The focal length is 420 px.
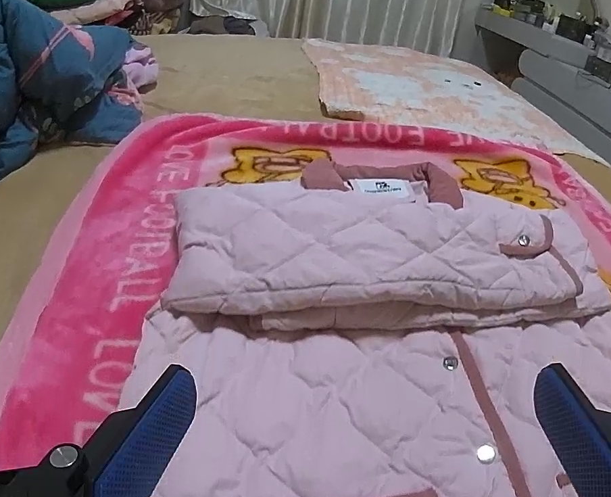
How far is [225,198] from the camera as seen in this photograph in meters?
0.46

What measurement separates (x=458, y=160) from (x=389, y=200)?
35.5cm

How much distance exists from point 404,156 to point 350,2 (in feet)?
7.41

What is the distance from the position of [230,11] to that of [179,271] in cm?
252.5

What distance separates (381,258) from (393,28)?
108.02 inches

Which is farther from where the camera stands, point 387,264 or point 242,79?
point 242,79

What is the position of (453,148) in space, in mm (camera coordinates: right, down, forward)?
(283, -197, 757)

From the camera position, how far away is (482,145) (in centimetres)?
75.6

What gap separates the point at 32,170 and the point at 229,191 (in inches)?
18.57

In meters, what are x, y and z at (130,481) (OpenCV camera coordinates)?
(-0.041, 0.051, 0.076)

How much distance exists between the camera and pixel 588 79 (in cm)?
158.8

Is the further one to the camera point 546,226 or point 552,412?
point 546,226

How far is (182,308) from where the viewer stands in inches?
14.41

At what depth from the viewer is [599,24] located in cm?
175.5

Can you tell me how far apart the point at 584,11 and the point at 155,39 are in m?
2.51

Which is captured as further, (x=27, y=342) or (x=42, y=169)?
(x=42, y=169)

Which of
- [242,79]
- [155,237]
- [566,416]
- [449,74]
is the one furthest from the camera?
[449,74]

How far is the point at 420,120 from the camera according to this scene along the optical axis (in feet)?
3.01

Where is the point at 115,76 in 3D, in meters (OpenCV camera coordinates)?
(-0.447, -0.391, 0.832)

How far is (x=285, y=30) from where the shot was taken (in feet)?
8.13

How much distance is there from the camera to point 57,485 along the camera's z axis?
6.1 cm

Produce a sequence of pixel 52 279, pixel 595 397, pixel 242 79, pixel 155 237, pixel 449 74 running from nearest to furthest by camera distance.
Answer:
pixel 595 397 → pixel 52 279 → pixel 155 237 → pixel 242 79 → pixel 449 74

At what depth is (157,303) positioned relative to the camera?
1.281ft
